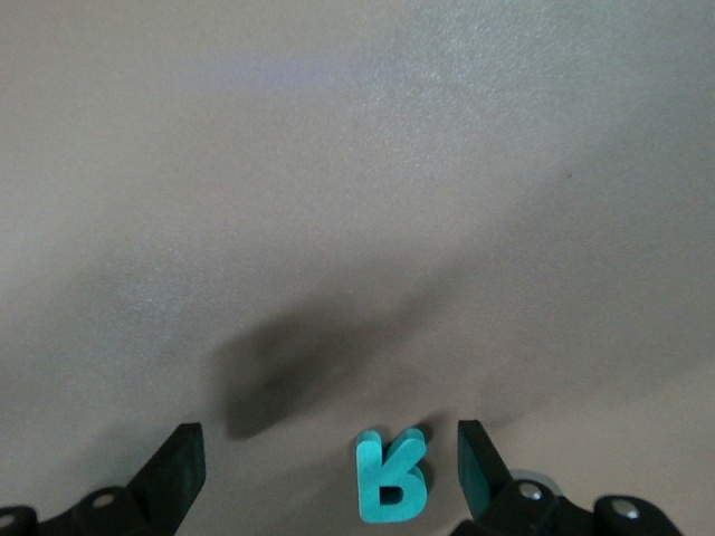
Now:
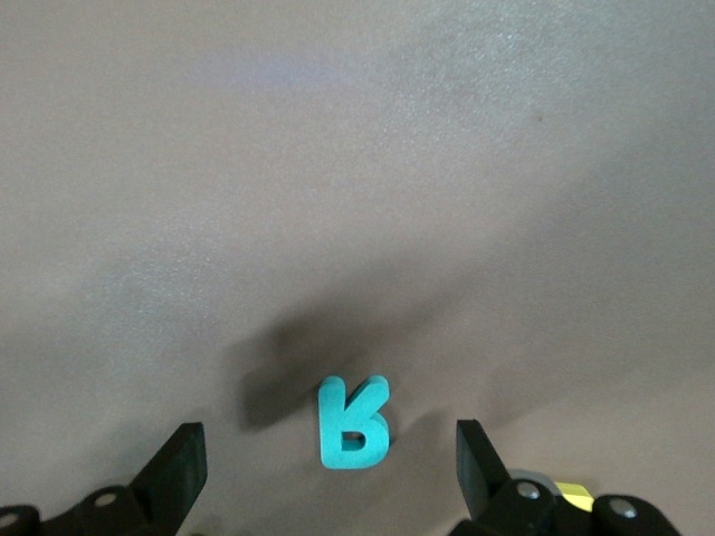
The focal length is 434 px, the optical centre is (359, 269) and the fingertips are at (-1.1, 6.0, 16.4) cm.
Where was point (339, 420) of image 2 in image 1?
[377, 476]
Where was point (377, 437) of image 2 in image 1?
[414, 490]
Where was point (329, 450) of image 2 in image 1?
[367, 504]
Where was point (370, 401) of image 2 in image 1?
[407, 456]
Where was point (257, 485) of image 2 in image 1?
out of view
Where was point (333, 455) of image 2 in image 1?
[371, 509]
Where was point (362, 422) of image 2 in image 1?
[400, 477]
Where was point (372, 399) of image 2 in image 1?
[409, 453]
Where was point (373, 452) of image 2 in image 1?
[411, 505]
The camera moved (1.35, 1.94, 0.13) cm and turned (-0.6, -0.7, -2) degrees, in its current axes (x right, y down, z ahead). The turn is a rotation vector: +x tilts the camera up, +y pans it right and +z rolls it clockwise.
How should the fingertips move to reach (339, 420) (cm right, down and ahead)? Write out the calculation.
Match in image 1: (377, 476)
Lens distortion: small
Corrected for the turn = (377, 476) rotated by (0.6, 0.7, 2) degrees = (375, 471)
Parallax in y = 471 - 420 = 51 px
Pixels from centre = 471 - 269 = 202 px
Depth = (focal length * move down - pixels from centre * move ahead) / parallax = (434 * 1.94 - 202 * 0.13) / 51 = (841.96 - 26.26) / 51 = 815.7 / 51 = 16.0 cm
Right of the camera = (x - centre x) * depth / focal length = (339 - 359) * 16.0 / 434 = -0.7 cm
Down from the camera = (y - centre y) * depth / focal length = (420 - 269) * 16.0 / 434 = 5.6 cm
From the fingertips = (right, down, depth) - fingertips = (-0.7, 5.6, 16.0) - (-1.1, 6.0, 16.4) = (0.4, -0.4, -0.4) cm
Would closing now pinch that exact spot? yes
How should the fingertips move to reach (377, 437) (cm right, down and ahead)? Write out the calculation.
Match in image 1: (414, 490)
Lens distortion: small
Corrected for the turn = (414, 490) rotated by (0.6, 0.7, 2) degrees = (411, 487)
Parallax in y = 487 - 437 = 50 px
Pixels from centre = 487 - 269 = 218 px
Depth = (focal length * move down - pixels from centre * move ahead) / parallax = (434 * 1.94 - 218 * 0.13) / 50 = (841.96 - 28.34) / 50 = 813.62 / 50 = 16.3 cm
Right of the camera = (x - centre x) * depth / focal length = (377 - 359) * 16.3 / 434 = 0.7 cm
Down from the camera = (y - centre y) * depth / focal length = (437 - 269) * 16.3 / 434 = 6.3 cm
From the fingertips = (right, down, depth) - fingertips = (0.7, 6.3, 16.3) - (-1.1, 6.0, 16.4) = (1.8, 0.3, -0.1) cm
Would closing now pinch that exact spot? yes
